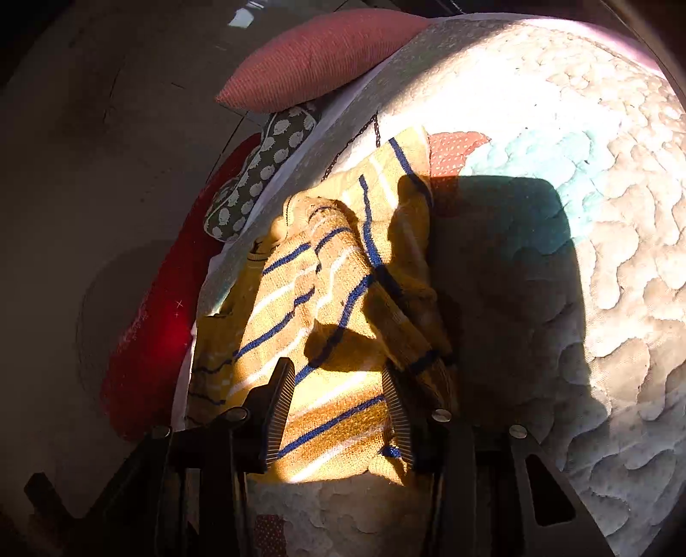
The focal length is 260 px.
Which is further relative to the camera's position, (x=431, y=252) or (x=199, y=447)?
(x=431, y=252)

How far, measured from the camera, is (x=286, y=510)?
0.136 metres

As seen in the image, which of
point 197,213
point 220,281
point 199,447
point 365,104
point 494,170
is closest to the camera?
point 199,447

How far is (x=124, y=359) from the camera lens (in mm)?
628

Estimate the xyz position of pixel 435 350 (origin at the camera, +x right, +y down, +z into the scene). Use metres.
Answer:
(0.041, 0.023, 0.105)

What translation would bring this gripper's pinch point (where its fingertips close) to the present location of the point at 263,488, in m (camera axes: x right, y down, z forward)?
(-0.061, 0.119, 0.036)

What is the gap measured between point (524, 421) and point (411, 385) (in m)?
0.046

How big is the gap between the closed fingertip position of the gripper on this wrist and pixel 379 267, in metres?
0.055

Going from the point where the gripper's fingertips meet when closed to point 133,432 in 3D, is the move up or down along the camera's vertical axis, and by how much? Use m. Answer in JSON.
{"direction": "down", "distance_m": 0.405}

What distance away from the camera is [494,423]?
0.075 meters

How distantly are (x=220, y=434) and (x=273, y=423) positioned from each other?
0.018m

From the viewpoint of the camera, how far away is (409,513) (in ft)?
0.261

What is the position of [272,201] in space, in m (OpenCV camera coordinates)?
(-0.127, -0.179, 0.472)

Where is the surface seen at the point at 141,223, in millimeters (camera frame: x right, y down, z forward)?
(-1504, -552, 1549)

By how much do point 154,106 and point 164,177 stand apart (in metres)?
0.708

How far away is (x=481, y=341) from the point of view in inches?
3.60

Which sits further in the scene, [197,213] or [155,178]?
[155,178]

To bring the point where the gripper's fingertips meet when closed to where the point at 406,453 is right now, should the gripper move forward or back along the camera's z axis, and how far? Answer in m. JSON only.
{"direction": "back", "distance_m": 0.062}

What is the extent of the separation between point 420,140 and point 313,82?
34.8cm

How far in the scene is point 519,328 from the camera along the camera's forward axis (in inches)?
3.13

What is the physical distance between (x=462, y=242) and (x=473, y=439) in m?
0.087

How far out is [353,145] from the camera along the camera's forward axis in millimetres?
254

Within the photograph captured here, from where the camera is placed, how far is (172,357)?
0.698m

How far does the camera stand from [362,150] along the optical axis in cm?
22.9

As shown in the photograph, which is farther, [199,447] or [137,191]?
[137,191]

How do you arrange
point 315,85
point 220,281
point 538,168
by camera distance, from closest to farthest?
point 538,168
point 315,85
point 220,281

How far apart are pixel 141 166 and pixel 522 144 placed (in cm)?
270.4
